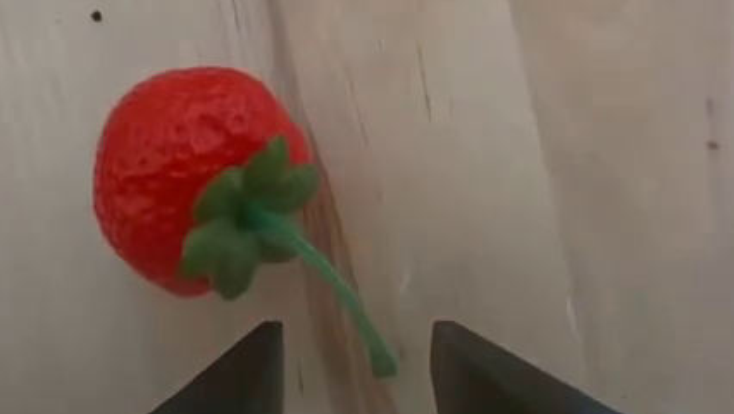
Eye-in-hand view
Tell me the sideways distance I'd have to cover to line up with the red strawberry at x=197, y=180.
Left 29 millimeters.
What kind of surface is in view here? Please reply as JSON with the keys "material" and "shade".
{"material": "wood", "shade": "light"}
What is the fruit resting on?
A wooden surface
In the tool frame, what's the up-or-down component of the offset to the green stem at x=335, y=282 from the tool axis?
Up 9 millimeters.
What side-to-side motion aligns the claw with the green stem at x=335, y=282?
Left 6 millimeters.
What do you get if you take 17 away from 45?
28
How far does the hand need to go straight ahead to be even with the green stem at x=335, y=282?
~7 millimeters.
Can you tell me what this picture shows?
A red strawberry, apparently a plastic one, with green leaves and a long stem lies on a pale wooden surface, with two dark gripper fingers at the bottom edge.
